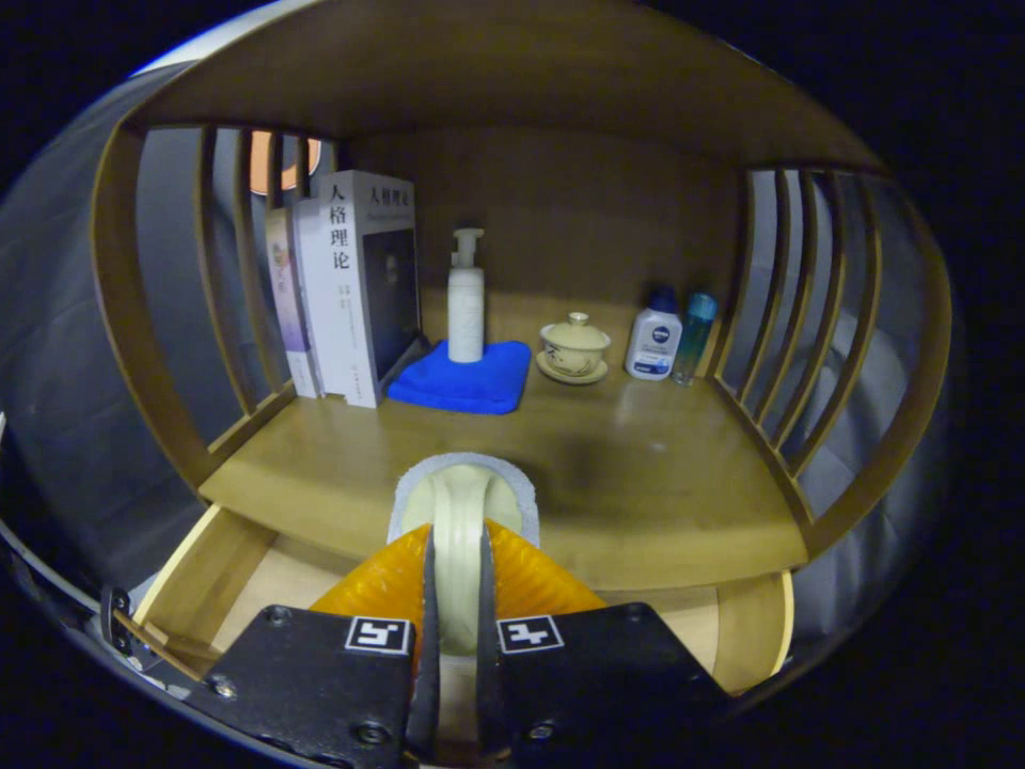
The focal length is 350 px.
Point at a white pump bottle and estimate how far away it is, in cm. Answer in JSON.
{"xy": [464, 276], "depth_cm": 38.5}
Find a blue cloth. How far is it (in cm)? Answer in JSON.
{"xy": [474, 388], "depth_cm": 34.8}
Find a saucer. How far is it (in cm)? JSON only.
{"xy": [597, 372], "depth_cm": 38.8}
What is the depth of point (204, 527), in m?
0.210
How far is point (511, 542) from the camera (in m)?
0.114
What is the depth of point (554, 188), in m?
0.334
